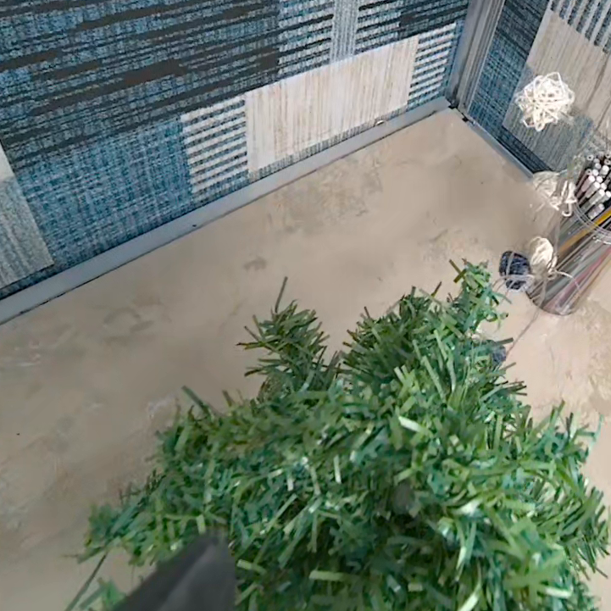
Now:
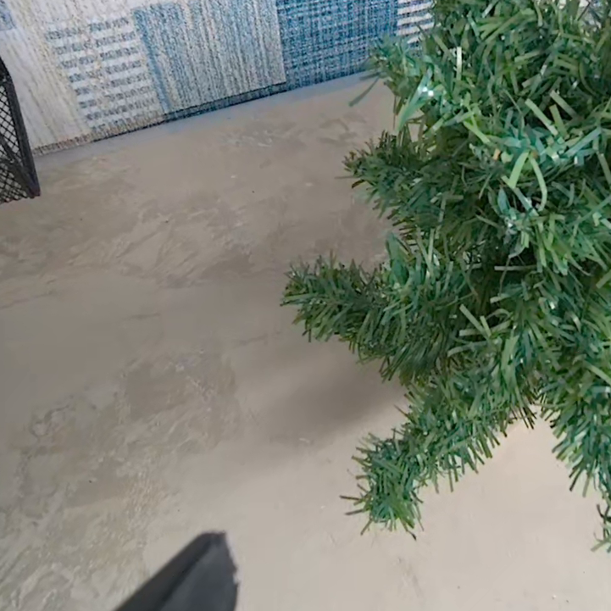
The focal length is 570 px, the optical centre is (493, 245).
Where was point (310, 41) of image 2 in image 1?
[79, 217]
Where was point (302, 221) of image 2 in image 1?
[88, 459]
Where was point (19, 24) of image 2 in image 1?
out of view
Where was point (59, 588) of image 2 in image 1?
out of view
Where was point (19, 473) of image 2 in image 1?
out of view
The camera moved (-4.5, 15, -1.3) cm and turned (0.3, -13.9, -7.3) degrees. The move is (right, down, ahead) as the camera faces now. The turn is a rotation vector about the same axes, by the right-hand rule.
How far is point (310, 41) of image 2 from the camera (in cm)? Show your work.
In image 1: (79, 217)
Lens distortion: small, but non-square pixels can throw off triangulation
Estimated depth ~ 63.2 cm
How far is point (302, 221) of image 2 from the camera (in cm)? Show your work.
In image 1: (88, 459)
Lens distortion: small, but non-square pixels can throw off triangulation
Estimated depth ~ 53.6 cm
